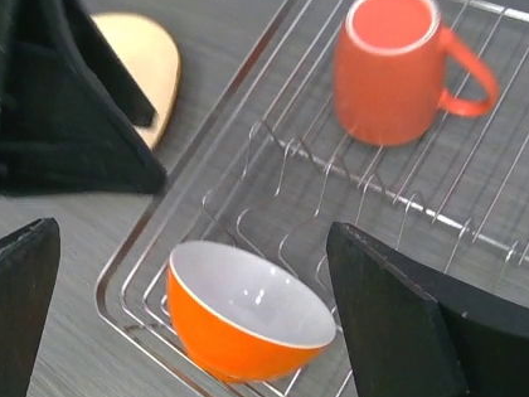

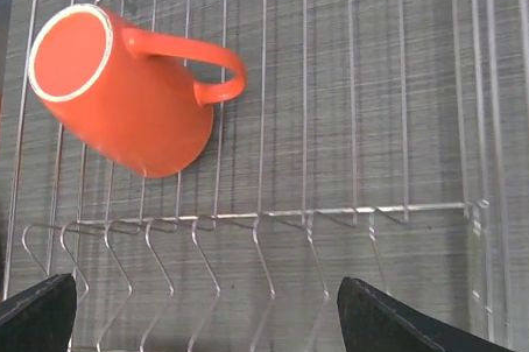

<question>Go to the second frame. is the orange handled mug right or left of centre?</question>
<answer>left</answer>
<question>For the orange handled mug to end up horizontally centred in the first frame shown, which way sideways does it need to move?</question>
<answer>left</answer>
